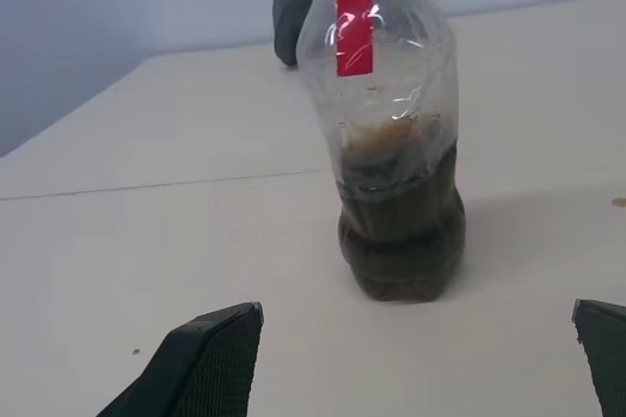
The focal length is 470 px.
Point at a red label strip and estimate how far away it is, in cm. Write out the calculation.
Position in the image: (360, 30)
Opposite edges: (337, 30), (372, 31)
Apparent span = sqrt((372 - 337)^2 + (31 - 30)^2) = 35 px
Actual span ≈ 1.2 cm
Depth = focal length * actual span / apparent span = 470 * 1.2 / 35 = 16.1 cm
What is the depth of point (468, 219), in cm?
27.2
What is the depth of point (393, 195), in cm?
19.2
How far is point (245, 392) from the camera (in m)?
0.09
